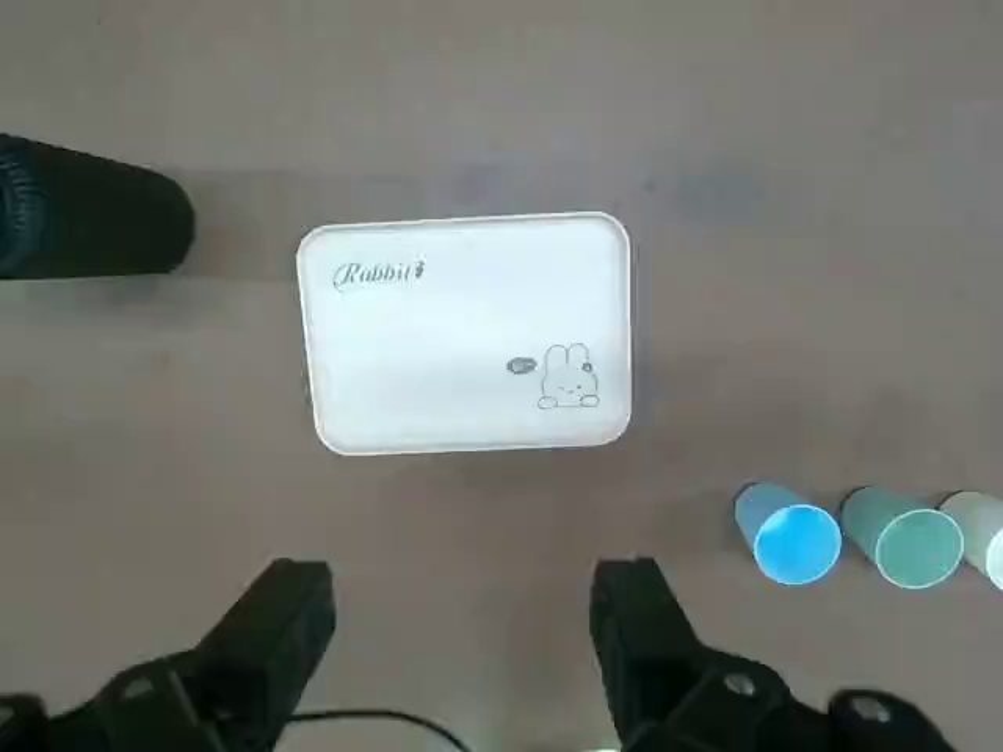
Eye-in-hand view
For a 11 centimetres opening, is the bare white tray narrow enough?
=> No.
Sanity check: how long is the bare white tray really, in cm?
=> My estimate is 31.2 centimetres.
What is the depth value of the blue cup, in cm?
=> Depth: 53.6 centimetres.
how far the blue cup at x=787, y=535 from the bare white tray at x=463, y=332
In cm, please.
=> Just about 34.7 centimetres.
